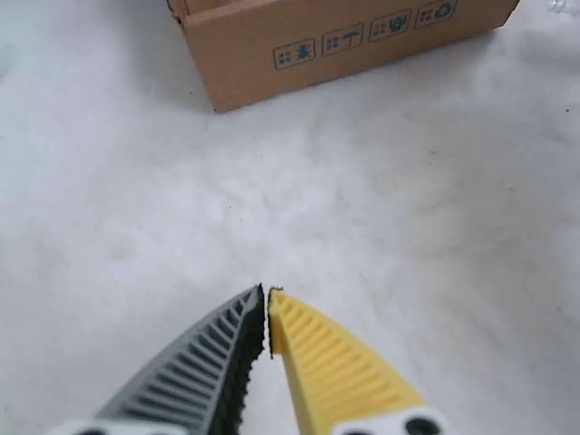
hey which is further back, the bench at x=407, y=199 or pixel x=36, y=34 Pixel x=36, y=34.
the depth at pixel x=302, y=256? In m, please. I'd say 0.182 metres.
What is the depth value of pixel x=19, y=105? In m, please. Somewhere near 0.247 metres.
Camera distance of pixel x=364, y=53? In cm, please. 20.6 centimetres or so.
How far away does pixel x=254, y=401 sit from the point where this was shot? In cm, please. 16.2 centimetres or so.
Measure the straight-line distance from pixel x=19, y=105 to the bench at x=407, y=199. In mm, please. They're about 233 millimetres apart.
